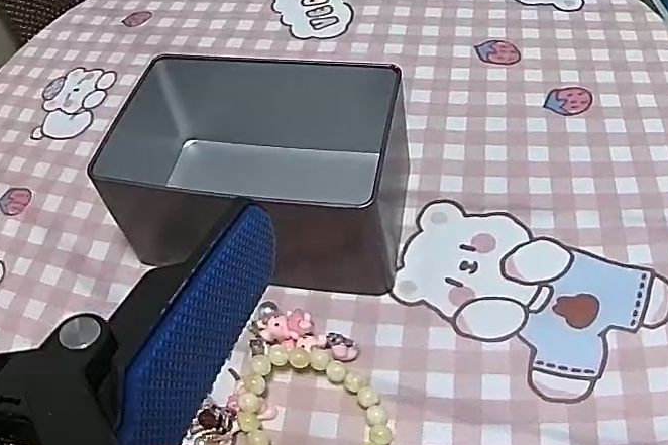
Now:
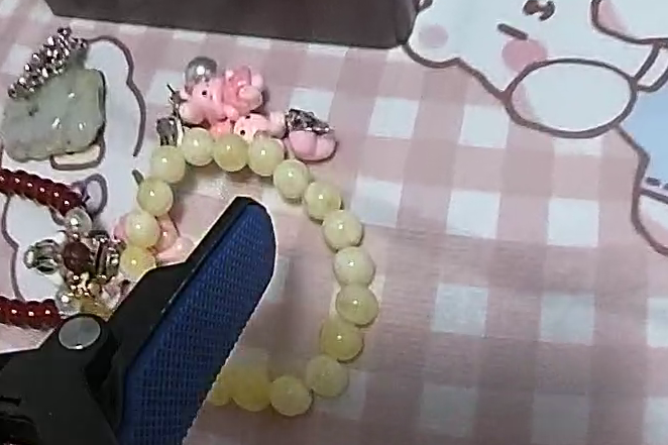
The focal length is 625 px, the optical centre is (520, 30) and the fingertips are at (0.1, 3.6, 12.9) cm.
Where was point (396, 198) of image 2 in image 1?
[395, 378]
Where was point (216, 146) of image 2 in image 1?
[290, 355]
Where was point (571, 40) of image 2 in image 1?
[489, 285]
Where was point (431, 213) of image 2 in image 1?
[416, 386]
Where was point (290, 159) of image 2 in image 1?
[334, 361]
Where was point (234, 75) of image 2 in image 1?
[292, 313]
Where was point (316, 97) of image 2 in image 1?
[342, 324]
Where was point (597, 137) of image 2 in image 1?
[506, 340]
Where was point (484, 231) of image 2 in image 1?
[447, 394]
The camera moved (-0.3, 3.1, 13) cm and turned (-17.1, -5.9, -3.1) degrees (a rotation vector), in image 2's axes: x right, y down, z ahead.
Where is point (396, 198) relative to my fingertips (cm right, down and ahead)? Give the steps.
Same point in image 1: (395, 378)
Lens distortion: too large to triangulate
Depth ≈ 14.9 cm
Right of the camera ≈ -3.1 cm
Down from the camera ≈ 4.2 cm
From the fingertips = (right, down, depth) - fingertips = (-3.1, 4.2, 14.9) - (0.1, 3.6, 12.9) = (-3.2, 0.6, 2.0) cm
Between the fingers? no
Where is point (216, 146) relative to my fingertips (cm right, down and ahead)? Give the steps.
Same point in image 1: (290, 355)
Lens distortion: too large to triangulate
Depth ≈ 14.6 cm
Right of the camera ≈ -7.9 cm
Down from the camera ≈ 3.0 cm
From the fingertips = (right, down, depth) - fingertips = (-7.9, 3.0, 14.6) - (0.1, 3.6, 12.9) = (-8.0, -0.6, 1.7) cm
Between the fingers? no
